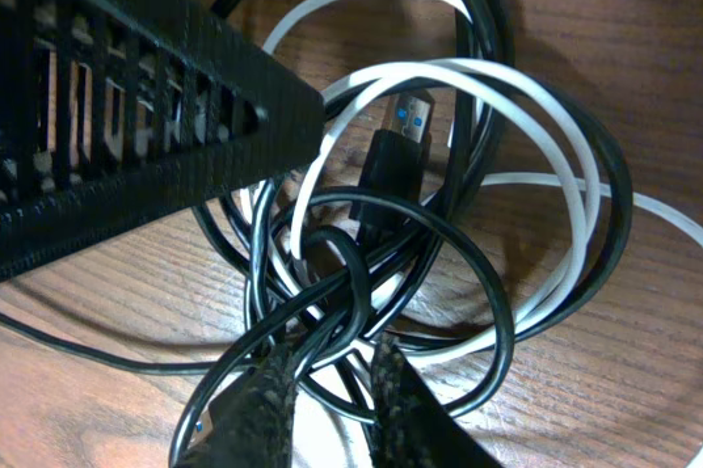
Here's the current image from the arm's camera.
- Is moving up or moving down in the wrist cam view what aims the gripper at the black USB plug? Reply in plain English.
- It has to go up to point at the black USB plug.
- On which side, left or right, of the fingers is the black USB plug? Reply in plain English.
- right
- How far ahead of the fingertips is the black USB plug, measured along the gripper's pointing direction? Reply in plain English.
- 4.6 centimetres along the approach axis.
